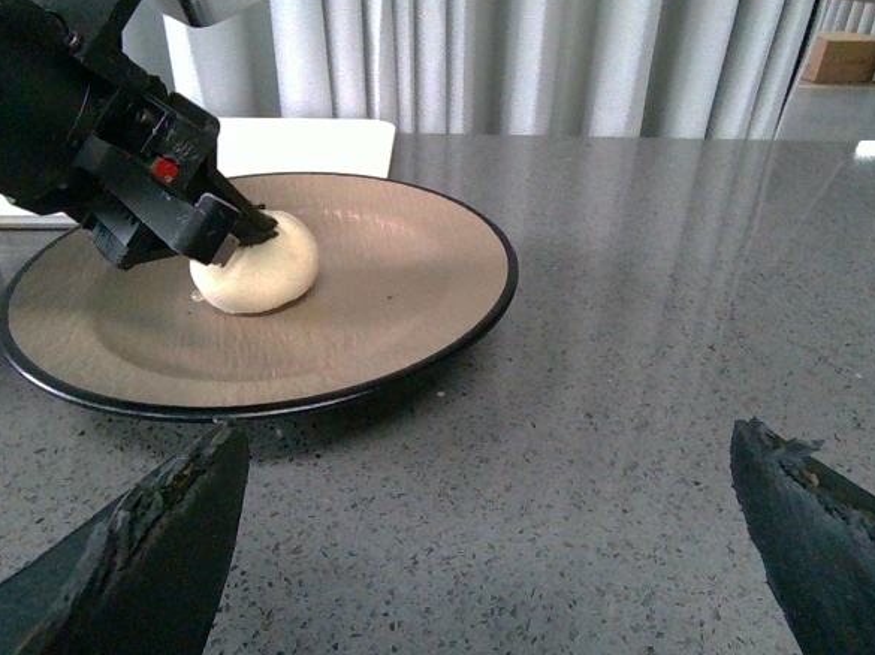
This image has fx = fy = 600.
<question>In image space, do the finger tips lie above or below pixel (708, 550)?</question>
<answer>above</answer>
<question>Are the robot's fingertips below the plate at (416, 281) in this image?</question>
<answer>yes</answer>
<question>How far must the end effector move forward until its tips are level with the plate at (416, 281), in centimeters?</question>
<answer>approximately 19.4 cm</answer>
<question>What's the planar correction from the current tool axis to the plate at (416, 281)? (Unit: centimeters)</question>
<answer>1.5 cm to the left / 7.4 cm down</answer>
